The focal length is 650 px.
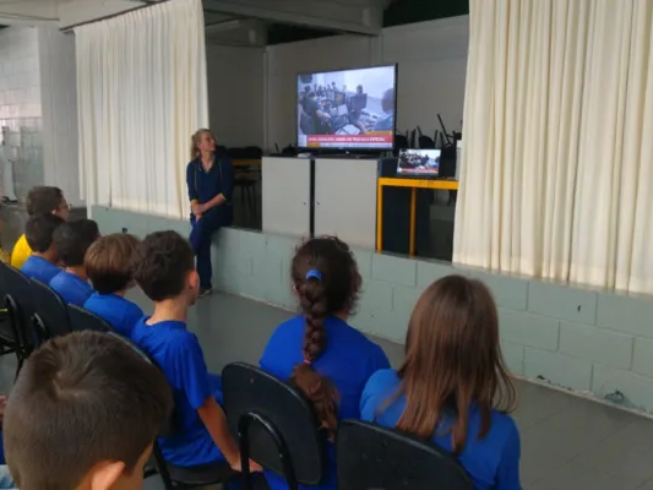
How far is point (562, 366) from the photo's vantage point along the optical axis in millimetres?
3221

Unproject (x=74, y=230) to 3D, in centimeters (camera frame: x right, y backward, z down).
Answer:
(-107, -270, -6)

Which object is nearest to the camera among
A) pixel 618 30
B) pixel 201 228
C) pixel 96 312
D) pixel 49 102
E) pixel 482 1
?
pixel 96 312

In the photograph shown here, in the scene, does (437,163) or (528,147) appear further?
(437,163)

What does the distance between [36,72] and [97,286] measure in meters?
6.49

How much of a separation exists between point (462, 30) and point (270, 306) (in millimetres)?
4524

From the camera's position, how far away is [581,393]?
10.4 feet

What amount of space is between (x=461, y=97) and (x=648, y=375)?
5.37 m

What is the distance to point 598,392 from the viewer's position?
10.2 ft

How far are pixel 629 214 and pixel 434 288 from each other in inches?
80.7

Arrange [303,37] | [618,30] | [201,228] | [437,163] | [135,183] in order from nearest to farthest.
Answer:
[618,30] → [437,163] → [201,228] → [135,183] → [303,37]

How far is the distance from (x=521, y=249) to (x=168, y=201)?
342 centimetres

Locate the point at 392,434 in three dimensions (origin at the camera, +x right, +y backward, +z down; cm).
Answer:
(12, -118, 34)

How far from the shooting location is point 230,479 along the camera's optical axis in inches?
72.2

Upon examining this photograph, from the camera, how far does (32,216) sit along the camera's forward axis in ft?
10.4

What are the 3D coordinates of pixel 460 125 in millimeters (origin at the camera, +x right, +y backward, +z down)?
(1571, -7747, -1409)

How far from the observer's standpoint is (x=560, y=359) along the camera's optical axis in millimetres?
3228

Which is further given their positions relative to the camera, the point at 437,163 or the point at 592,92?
the point at 437,163

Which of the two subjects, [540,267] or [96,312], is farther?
[540,267]

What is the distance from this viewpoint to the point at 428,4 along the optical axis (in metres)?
7.97

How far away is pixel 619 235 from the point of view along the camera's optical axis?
10.1ft

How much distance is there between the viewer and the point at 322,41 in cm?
907

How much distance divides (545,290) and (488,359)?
2.10 m
